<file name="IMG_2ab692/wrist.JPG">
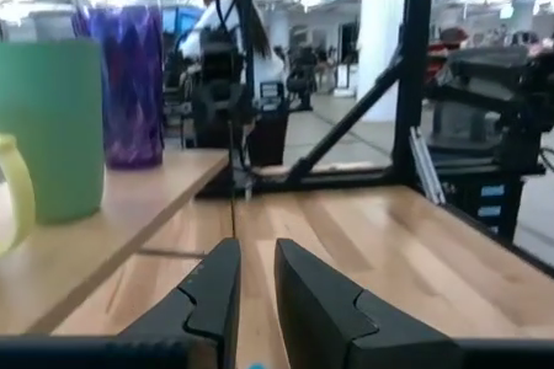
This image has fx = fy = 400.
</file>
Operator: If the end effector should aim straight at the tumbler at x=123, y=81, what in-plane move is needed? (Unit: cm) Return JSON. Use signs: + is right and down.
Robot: {"right_cm": -10.9, "down_cm": -2.3}
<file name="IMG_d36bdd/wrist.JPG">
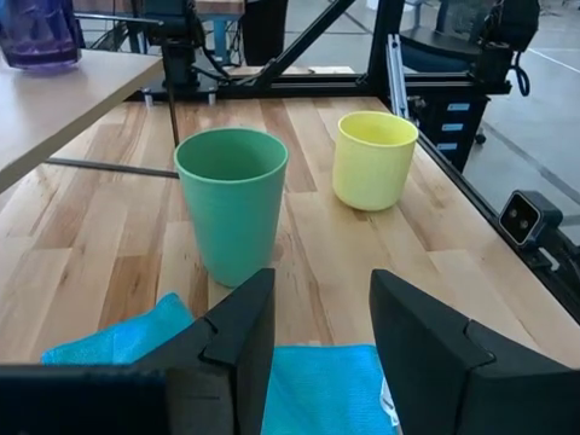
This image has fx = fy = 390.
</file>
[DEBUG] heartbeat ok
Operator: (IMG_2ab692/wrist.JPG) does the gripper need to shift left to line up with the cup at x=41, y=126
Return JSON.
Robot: {"answer": true}
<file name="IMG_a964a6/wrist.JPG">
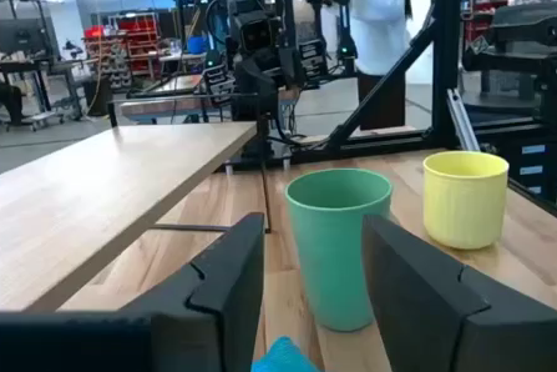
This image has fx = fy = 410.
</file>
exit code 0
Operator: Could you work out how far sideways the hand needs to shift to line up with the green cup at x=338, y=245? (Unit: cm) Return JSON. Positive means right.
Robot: {"right_cm": 3.0}
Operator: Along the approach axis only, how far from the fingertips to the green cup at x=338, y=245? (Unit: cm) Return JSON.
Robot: {"answer_cm": 16.3}
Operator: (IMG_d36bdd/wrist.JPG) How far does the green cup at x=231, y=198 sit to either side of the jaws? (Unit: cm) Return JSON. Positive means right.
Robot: {"right_cm": -5.4}
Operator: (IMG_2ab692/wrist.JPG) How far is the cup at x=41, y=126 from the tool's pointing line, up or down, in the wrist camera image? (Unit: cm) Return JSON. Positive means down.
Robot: {"down_cm": -0.7}
